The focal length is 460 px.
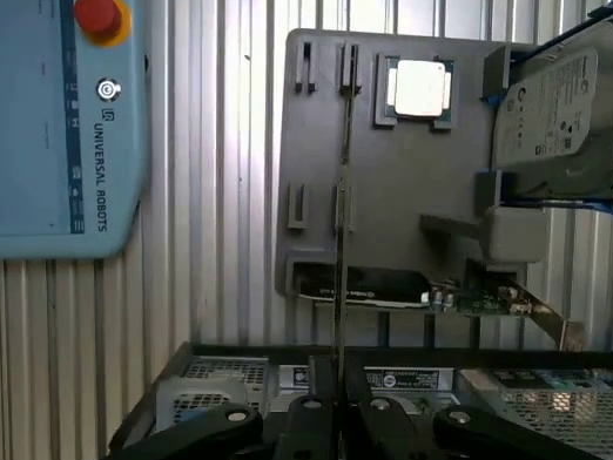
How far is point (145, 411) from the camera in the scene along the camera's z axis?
25.6 cm

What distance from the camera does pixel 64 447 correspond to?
393 millimetres

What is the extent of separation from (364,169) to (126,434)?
252 mm

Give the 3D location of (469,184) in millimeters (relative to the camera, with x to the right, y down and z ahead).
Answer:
(134, -37, 381)

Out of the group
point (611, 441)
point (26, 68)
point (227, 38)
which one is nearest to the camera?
point (611, 441)

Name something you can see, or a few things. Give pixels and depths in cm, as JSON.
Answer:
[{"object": "pale blue control pendant", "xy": [8, 120], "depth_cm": 33.7}]

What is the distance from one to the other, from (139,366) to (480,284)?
28.9 centimetres

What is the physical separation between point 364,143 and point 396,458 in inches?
12.39

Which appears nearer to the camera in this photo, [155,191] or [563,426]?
[563,426]

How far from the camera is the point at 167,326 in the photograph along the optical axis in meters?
0.39

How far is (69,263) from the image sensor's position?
383mm

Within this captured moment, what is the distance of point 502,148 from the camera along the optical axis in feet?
1.17

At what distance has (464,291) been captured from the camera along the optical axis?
1.098 ft

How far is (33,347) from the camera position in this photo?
386 mm

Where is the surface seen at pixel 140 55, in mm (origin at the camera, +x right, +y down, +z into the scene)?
(-122, -129, 337)

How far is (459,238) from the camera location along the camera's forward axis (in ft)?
1.26

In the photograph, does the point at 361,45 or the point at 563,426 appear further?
the point at 361,45

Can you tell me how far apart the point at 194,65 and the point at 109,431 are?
0.32 meters
